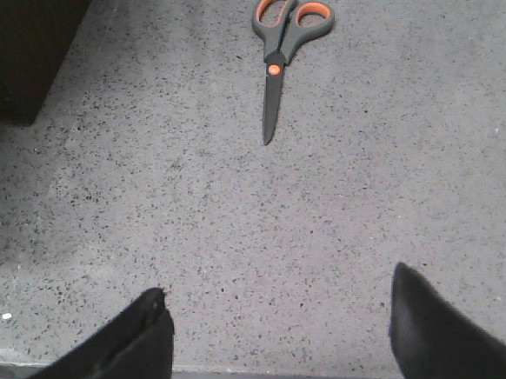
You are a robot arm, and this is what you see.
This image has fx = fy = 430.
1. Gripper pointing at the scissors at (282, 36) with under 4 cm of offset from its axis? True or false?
False.
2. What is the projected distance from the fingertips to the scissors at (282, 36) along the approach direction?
339 mm.
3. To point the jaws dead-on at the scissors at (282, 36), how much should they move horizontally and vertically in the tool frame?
2 mm right / 71 mm up.
